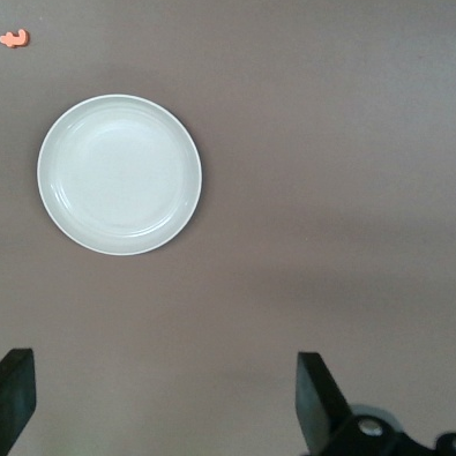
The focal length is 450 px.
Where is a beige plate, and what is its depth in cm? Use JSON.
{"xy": [120, 173], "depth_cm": 56.0}
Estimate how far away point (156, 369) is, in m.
0.626
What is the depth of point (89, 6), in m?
0.522
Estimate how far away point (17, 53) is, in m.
0.532
